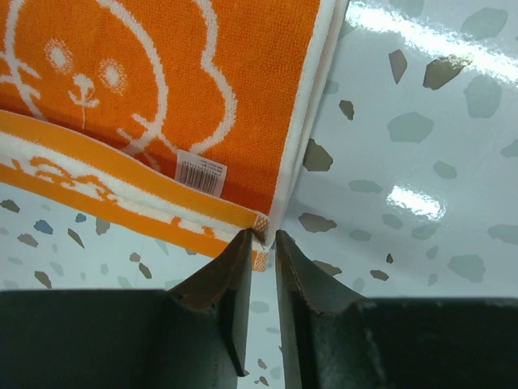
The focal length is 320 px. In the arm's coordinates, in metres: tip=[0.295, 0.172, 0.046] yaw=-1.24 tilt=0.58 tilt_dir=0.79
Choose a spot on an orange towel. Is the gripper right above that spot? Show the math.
Orange towel: pixel (137, 89)
Where the gripper would land: (278, 213)
Offset right in the picture ~ -0.077 m
Offset up in the picture ~ 0.065 m
Picture right, in the arm's axes = (cos(yaw), sin(yaw)) = (cos(-1.24), sin(-1.24)) = (0.325, -0.946)
Picture up, in the arm's axes = (-sin(yaw), cos(yaw)) = (0.946, 0.325)
Move = offset right * picture right + offset up * picture up = -0.077 * (0.325, -0.946) + 0.065 * (0.946, 0.325) = (0.036, 0.094) m
Target = tip + move = (0.295, 0.172) + (0.036, 0.094) = (0.331, 0.266) m
Length of the move = sqrt(0.036**2 + 0.094**2) = 0.101 m
Lined up (within 0.02 m)? 0.101 >= 0.02, so no
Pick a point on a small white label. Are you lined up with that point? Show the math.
Small white label: pixel (200, 173)
Where the gripper would land: (278, 213)
Offset right in the picture ~ -0.045 m
Offset up in the picture ~ 0.020 m
Picture right, in the arm's axes = (cos(yaw), sin(yaw)) = (cos(-1.24), sin(-1.24)) = (0.325, -0.946)
Picture up, in the arm's axes = (-sin(yaw), cos(yaw)) = (0.946, 0.325)
Move = offset right * picture right + offset up * picture up = -0.045 * (0.325, -0.946) + 0.020 * (0.946, 0.325) = (0.004, 0.049) m
Target = tip + move = (0.295, 0.172) + (0.004, 0.049) = (0.299, 0.221) m
Length of the move = sqrt(0.004**2 + 0.049**2) = 0.049 m
Lined up (within 0.02 m)? 0.049 >= 0.02, so no
